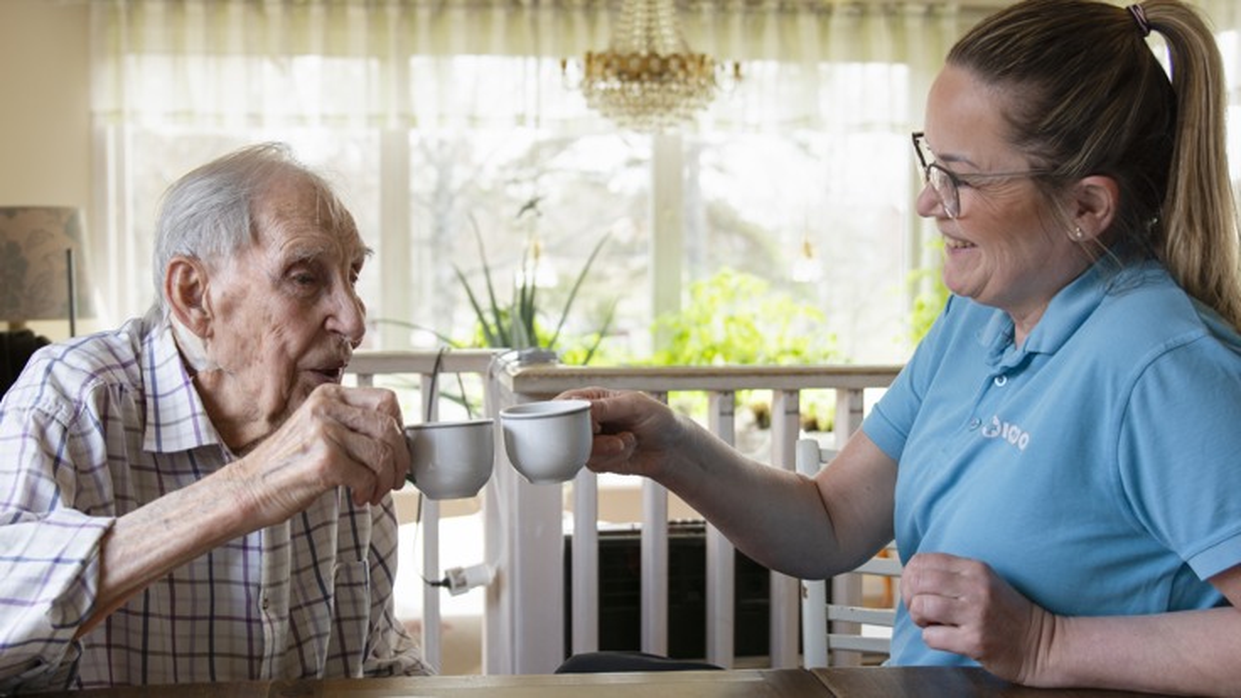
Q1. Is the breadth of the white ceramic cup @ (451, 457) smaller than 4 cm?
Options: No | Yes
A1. No

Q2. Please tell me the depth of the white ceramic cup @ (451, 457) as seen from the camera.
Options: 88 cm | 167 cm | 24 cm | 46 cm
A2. 167 cm

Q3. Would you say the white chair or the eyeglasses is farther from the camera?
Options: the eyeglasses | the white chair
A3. the white chair

